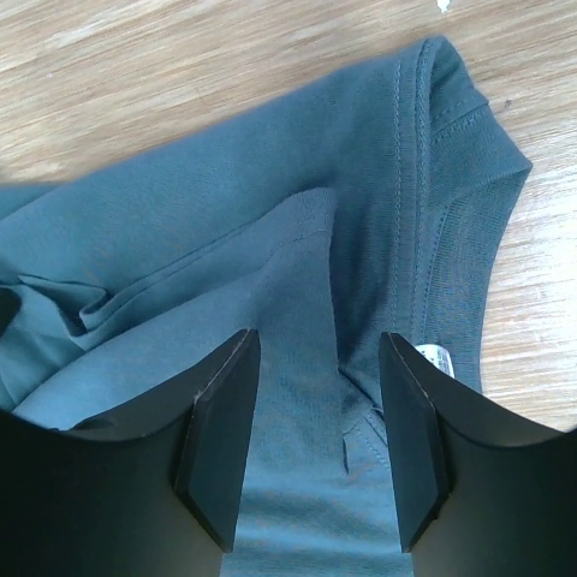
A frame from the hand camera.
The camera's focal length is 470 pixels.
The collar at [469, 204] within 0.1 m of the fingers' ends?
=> Yes.
